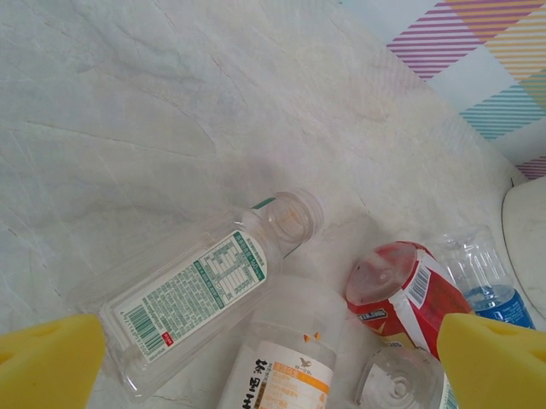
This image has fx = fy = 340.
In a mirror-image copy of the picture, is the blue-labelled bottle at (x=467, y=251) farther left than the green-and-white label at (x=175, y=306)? yes
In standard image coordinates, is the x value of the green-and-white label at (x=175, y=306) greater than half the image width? no
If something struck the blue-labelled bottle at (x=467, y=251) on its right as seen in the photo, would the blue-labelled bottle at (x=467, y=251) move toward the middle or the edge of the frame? the middle
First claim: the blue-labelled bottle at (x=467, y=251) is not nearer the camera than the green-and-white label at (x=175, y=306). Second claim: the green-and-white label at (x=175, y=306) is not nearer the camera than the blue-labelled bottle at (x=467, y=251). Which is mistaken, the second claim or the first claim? the second claim
